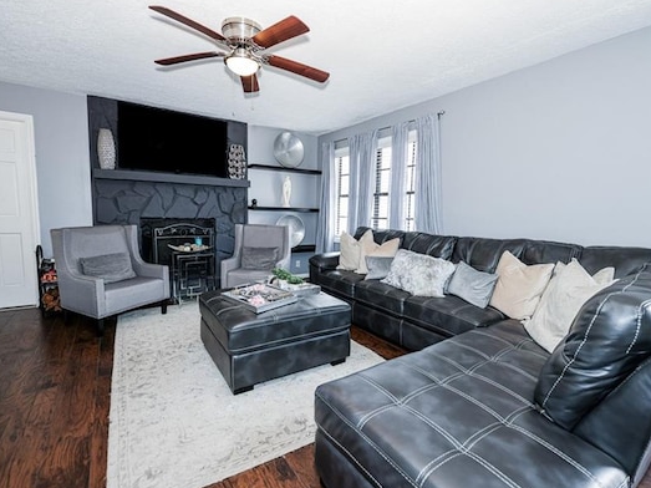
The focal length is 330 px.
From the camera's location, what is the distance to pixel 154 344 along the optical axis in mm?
2834

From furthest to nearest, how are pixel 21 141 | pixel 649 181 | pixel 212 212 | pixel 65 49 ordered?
pixel 212 212 → pixel 21 141 → pixel 65 49 → pixel 649 181

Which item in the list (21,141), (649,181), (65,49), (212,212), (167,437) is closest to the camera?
(167,437)

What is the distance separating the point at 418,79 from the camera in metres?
3.25

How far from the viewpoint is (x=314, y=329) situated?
2.36 meters

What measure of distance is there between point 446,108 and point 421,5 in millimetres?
1731

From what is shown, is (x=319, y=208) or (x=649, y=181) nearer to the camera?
(x=649, y=181)

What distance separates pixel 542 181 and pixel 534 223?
0.37 metres

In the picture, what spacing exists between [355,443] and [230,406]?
3.65ft

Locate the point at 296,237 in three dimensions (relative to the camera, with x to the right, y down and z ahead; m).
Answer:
(-0.46, -0.11, 5.34)

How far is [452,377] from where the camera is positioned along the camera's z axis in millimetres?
1477

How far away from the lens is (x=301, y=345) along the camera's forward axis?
2.33 m

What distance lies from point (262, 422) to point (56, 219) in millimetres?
3654

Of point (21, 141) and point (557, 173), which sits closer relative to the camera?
point (557, 173)

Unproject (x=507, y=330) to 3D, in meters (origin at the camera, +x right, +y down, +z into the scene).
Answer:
(1.13, 0.54, 2.08)

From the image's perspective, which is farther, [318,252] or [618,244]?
[318,252]

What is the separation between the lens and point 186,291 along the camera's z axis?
4.44 m

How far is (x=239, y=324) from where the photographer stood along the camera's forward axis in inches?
82.5

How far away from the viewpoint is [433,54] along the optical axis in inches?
107

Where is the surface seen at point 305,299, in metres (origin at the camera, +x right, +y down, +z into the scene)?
(-0.16, 0.44, 2.63)

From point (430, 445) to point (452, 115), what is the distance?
3406 mm

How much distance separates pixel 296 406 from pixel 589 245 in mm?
2512

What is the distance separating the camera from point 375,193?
4599mm
